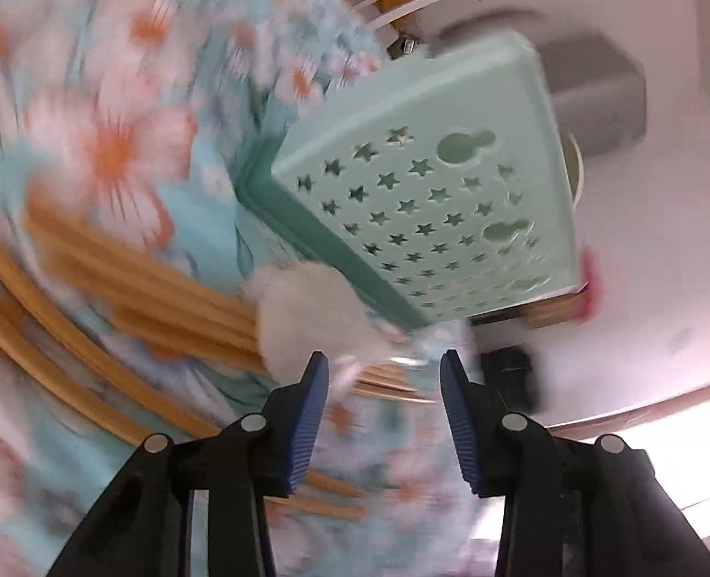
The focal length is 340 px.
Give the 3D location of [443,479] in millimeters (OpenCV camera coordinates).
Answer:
(78, 178, 267)

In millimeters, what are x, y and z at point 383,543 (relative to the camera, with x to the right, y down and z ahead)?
(14, 166, 172)

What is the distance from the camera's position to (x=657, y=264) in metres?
1.375

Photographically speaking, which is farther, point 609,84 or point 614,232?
point 614,232

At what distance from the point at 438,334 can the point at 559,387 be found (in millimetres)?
1689

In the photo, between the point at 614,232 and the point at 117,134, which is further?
the point at 614,232

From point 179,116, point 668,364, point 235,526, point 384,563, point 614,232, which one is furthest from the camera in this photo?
point 614,232

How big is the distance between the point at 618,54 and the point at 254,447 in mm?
2481

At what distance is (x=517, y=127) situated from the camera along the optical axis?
10.8 centimetres

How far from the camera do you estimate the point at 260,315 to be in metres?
0.139

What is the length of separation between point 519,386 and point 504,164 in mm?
1526

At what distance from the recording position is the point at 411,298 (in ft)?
0.743

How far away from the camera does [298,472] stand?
75 mm

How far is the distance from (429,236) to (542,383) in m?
1.803

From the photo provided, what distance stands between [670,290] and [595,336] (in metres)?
0.575

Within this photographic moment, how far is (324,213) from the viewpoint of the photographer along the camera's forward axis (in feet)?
0.528

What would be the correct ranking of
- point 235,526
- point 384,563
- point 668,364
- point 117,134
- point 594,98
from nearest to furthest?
point 235,526 < point 117,134 < point 384,563 < point 668,364 < point 594,98

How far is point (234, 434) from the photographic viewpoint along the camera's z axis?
75 millimetres

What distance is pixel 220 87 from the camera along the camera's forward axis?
14.0 centimetres

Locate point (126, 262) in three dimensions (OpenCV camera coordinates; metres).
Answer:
(-0.080, -0.008, 0.096)

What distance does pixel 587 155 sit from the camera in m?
1.758

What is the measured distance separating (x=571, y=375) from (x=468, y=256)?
1.835m
